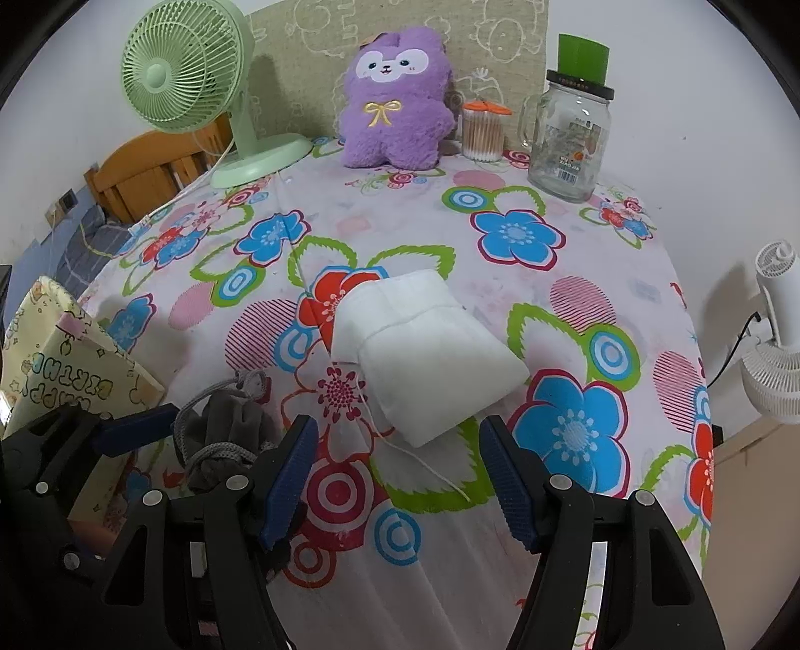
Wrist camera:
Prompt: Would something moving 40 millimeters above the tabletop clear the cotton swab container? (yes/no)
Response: No.

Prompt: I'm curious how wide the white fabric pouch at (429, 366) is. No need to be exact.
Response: ~89 millimeters.

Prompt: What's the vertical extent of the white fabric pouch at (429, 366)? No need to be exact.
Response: ~31 millimeters.

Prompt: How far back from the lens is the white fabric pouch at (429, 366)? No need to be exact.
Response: ~141 millimeters.

